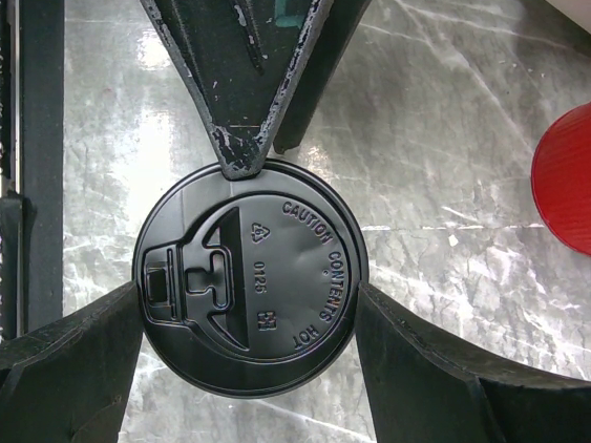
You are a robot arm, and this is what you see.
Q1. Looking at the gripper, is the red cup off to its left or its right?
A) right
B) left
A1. A) right

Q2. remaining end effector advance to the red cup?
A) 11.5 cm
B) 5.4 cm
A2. A) 11.5 cm

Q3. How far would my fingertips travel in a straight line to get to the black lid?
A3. 1.2 cm

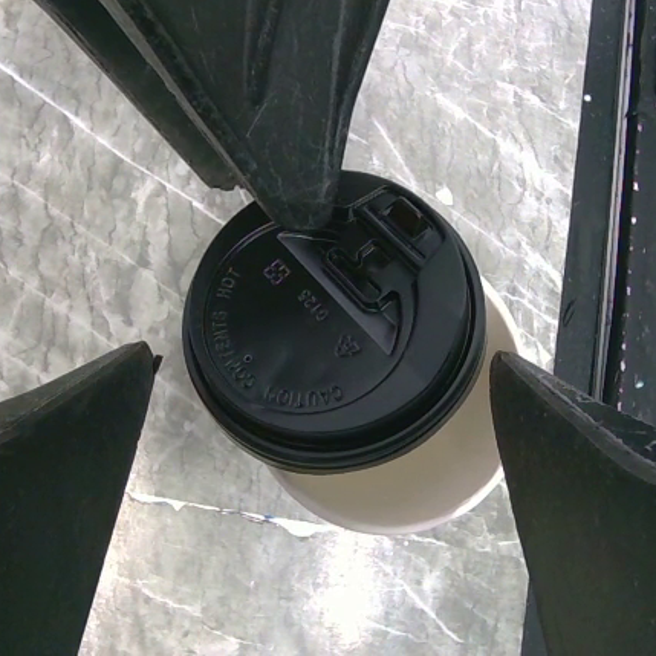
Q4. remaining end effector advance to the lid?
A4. 1.1 cm

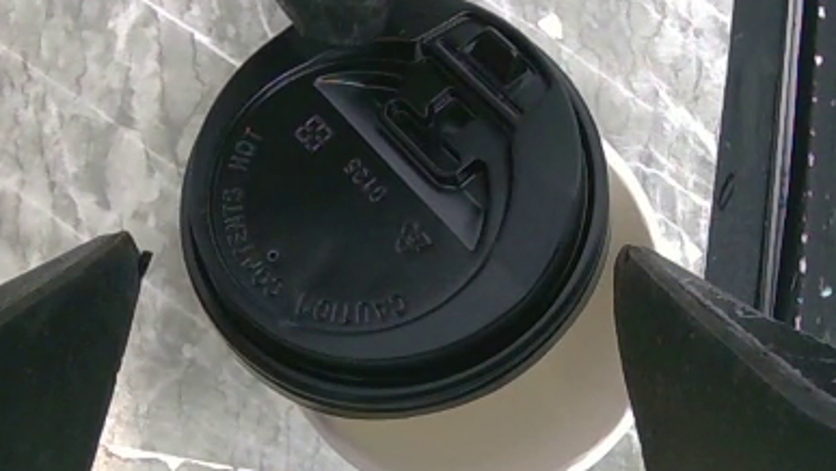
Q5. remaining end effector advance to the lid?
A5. 1.5 cm

